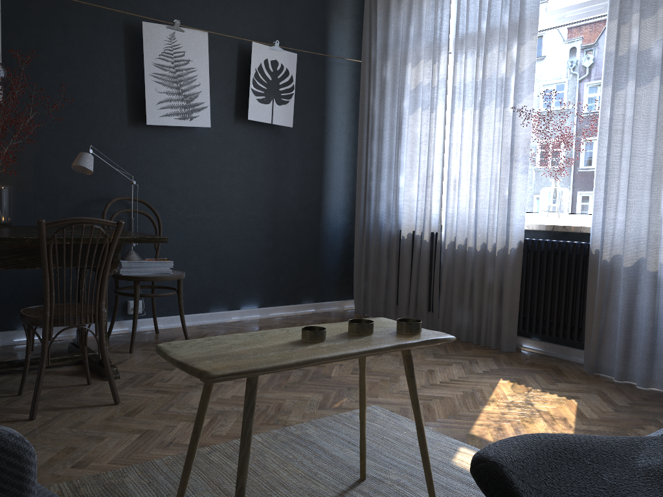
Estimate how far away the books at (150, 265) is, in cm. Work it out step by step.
Edge pixels: (121, 266), (173, 265)
True span ≈ 32.1 cm
Span in the image = √((173 - 121)² + (266 - 265)²) = 52 px
Focal length ≈ 570 px
Depth = focal length · true span / span in the image = 570 · 32.1 / 52 = 351.9 cm
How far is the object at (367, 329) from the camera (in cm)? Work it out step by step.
Edge pixels: (301, 333), (421, 323)
True span ≈ 32.8 cm
Span in the image = √((421 - 301)² + (333 - 323)²) = 120 px
Depth = focal length · true span / span in the image = 570 · 32.8 / 120 = 155.8 cm
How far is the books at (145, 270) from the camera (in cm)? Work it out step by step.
Edge pixels: (119, 270), (171, 269)
True span ≈ 32.4 cm
Span in the image = √((171 - 119)² + (270 - 269)²) = 52 px
Depth = focal length · true span / span in the image = 570 · 32.4 / 52 = 355.2 cm
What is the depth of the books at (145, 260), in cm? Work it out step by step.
Edge pixels: (121, 259), (173, 262)
True span ≈ 32.8 cm
Span in the image = √((173 - 121)² + (262 - 259)²) = 52 px
Depth = focal length · true span / span in the image = 570 · 32.8 / 52 = 359.5 cm
